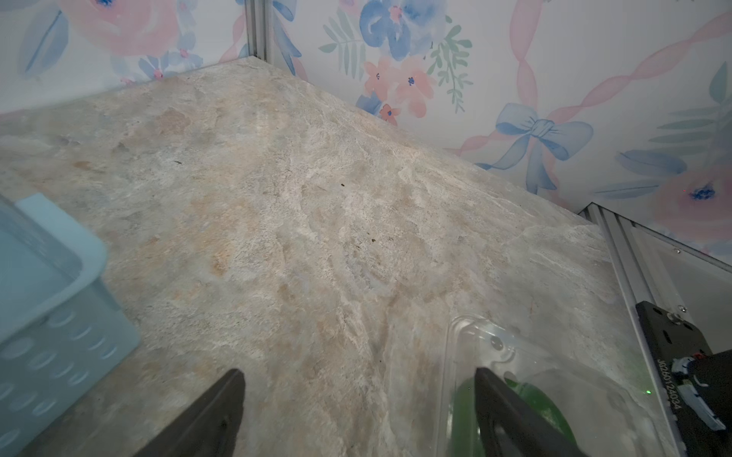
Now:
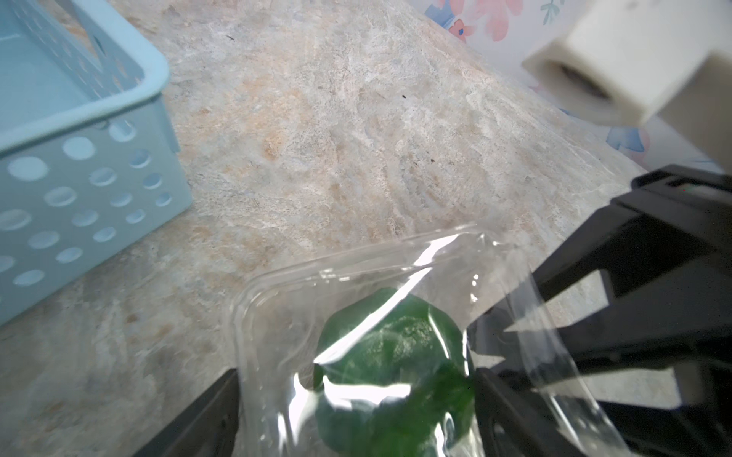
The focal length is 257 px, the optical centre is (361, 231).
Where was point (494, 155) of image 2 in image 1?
[428, 223]
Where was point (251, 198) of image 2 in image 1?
[201, 319]
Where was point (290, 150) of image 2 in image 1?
[238, 261]
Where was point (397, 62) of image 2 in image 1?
[334, 154]
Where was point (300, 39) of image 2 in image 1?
[245, 150]
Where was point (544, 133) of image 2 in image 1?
[470, 192]
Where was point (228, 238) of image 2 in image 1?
[178, 369]
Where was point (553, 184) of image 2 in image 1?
[483, 239]
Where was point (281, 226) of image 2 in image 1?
[232, 342]
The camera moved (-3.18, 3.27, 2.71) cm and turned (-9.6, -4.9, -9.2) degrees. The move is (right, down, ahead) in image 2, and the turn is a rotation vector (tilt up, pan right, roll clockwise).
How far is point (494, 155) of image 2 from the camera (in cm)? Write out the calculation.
Match in image 1: (428, 223)
Lens distortion: small
Corrected for the turn = (428, 223) rotated by (9.6, 4.9, 9.2) degrees = (457, 192)
Parallax in x = 457 - 494 = -37 px
Pixels from centre = 457 - 361 = 96 px
Depth = (focal length × move right - pixels from centre × move ahead) / parallax = (257 × (-3.18) - 96 × 2.71) / (-37) = (-817.26 - 260.16) / (-37) = -1077.42 / (-37) = 29.1 cm
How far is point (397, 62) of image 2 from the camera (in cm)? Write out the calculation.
Match in image 1: (334, 154)
Lens distortion: small, but non-square pixels can throw off triangulation
Estimated depth ≈ 33.2 cm
